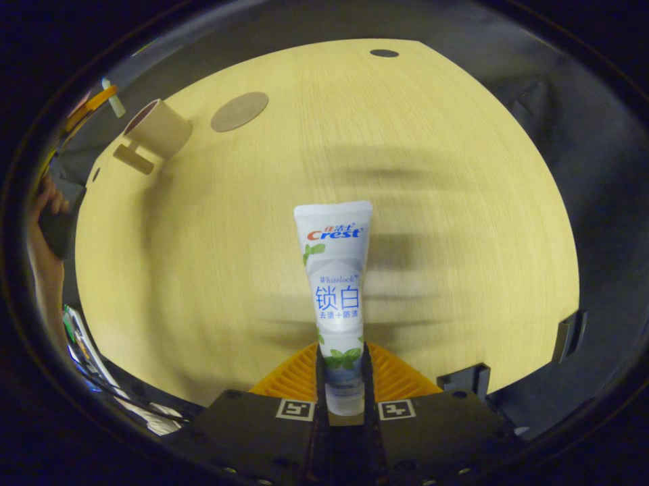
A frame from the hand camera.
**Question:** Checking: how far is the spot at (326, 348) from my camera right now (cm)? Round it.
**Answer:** 11 cm.

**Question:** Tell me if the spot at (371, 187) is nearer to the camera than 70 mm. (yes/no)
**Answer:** No.

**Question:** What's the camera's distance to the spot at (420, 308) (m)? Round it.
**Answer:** 0.15 m.

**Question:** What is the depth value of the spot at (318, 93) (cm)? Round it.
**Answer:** 22 cm.

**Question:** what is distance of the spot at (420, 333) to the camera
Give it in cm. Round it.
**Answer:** 15 cm.

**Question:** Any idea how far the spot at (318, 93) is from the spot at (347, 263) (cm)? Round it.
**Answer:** 26 cm.

